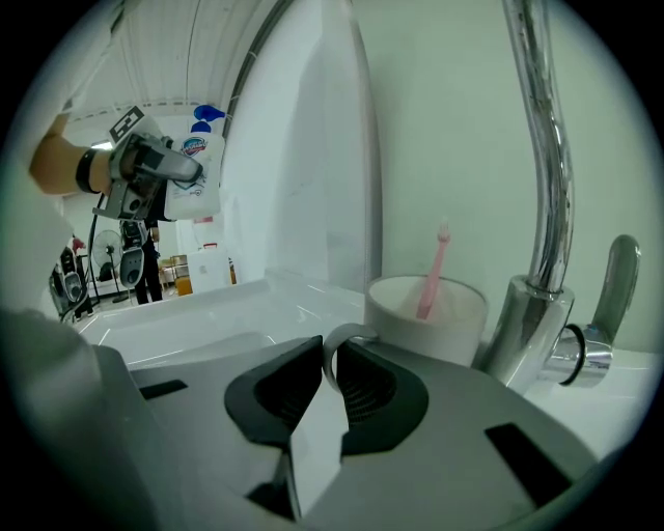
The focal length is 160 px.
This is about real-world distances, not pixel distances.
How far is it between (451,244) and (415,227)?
0.243ft

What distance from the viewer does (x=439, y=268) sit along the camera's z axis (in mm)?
247

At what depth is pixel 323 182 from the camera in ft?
0.873

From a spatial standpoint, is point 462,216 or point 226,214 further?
point 226,214

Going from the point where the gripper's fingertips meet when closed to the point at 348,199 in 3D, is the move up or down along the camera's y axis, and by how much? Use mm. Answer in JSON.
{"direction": "up", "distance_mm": 179}

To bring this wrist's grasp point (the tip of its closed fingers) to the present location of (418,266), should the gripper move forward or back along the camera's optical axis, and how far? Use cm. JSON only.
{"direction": "forward", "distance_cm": 17.5}

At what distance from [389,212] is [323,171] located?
158 mm

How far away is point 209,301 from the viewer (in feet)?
1.016

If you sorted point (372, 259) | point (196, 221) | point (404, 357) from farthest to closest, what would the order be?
point (196, 221), point (372, 259), point (404, 357)

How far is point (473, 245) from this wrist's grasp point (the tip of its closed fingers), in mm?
272

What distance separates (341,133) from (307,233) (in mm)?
220

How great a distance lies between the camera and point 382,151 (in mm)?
295

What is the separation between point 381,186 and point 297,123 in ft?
0.853

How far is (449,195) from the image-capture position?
0.724 ft

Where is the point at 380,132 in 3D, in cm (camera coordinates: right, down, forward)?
(11.0, -29.9, 28.7)

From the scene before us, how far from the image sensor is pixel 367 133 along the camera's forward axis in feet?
0.936

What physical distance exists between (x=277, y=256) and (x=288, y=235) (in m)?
0.113

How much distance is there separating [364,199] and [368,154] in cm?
10.5

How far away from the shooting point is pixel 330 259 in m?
0.289

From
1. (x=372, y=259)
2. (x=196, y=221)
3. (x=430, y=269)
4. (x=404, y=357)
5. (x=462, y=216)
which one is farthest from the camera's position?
(x=196, y=221)

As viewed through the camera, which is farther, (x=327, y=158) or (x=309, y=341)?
(x=327, y=158)

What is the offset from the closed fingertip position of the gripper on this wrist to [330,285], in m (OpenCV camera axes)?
(0.004, -0.013, 0.177)

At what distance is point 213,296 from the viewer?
0.319 meters

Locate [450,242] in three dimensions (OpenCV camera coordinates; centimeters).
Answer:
(20.6, -3.7, 23.2)

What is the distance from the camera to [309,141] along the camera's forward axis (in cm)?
27.8

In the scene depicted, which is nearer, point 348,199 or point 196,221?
point 348,199

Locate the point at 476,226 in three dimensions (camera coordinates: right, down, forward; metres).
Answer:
(0.235, -0.060, 0.197)
